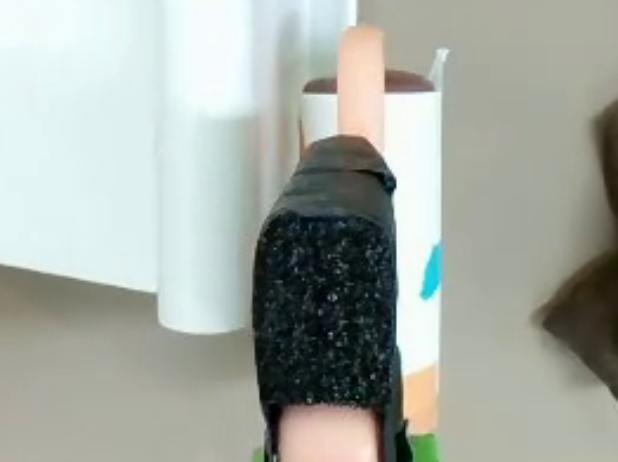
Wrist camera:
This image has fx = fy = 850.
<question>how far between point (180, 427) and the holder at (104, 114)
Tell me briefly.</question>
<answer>Straight line: 14.2 cm.</answer>
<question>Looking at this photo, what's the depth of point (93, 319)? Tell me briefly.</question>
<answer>Around 30.3 cm.</answer>
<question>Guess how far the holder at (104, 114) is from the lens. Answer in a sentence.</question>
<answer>It's 23.9 cm away.</answer>
